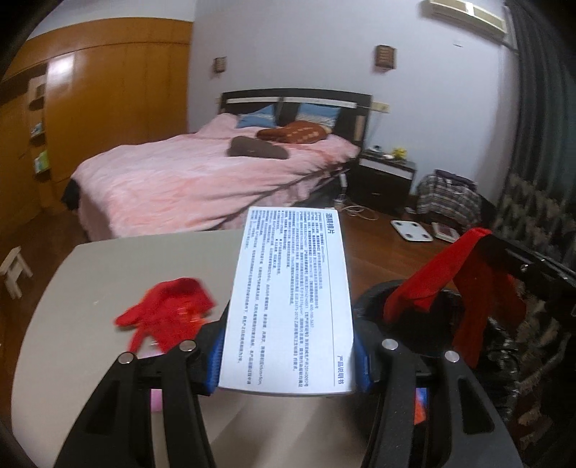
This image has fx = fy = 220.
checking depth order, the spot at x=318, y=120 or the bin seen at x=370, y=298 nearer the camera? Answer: The bin seen at x=370, y=298 is closer to the camera.
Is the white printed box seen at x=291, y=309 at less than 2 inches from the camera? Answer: no
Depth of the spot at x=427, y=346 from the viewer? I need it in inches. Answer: 13.8 inches or so.
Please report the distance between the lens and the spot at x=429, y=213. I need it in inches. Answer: Roughly 65.3 inches.
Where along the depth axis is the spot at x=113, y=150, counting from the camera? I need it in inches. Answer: Close to 49.2 inches.
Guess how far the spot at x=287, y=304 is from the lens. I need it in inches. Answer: That's 3.6 inches.
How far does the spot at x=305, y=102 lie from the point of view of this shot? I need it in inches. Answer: 75.6 inches, roughly.
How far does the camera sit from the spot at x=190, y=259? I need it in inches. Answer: Looks like 15.5 inches.
